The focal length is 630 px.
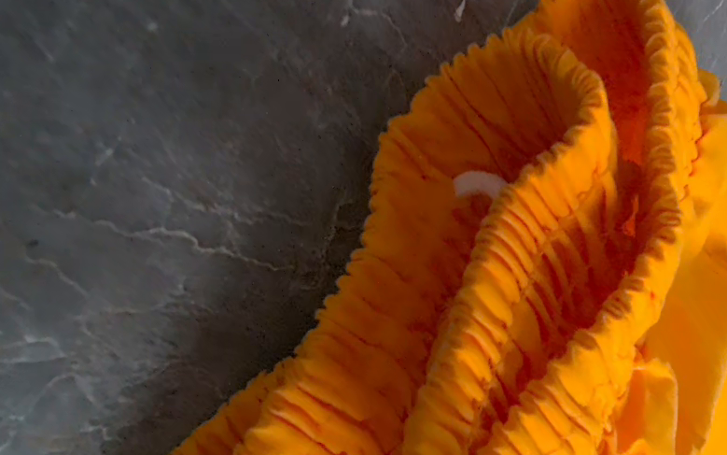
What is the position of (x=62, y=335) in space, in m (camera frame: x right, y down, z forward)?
(-0.048, 0.017, 0.113)

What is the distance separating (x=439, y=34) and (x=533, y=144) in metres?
0.03

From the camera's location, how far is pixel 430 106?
131mm

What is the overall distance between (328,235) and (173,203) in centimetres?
3.5

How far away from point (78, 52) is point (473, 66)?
69mm

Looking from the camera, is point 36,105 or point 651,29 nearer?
point 36,105

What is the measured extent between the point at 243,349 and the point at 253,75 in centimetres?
5.2

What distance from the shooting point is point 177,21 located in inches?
4.36

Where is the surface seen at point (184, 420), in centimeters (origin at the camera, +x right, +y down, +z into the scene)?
(-3.5, 3.7, 13.3)

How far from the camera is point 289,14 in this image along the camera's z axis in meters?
0.12

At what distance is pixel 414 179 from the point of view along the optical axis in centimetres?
12.9

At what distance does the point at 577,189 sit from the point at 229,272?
69 mm

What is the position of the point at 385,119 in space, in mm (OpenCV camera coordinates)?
(6, -22, 144)

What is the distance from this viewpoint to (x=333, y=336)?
120 mm

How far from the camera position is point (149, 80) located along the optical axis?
110 millimetres

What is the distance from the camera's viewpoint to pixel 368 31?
0.13 m

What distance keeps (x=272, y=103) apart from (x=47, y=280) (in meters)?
0.05

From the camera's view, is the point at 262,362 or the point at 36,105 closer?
the point at 36,105

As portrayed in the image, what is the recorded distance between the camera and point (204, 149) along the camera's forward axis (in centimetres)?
11.9

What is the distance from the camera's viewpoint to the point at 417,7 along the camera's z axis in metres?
0.14
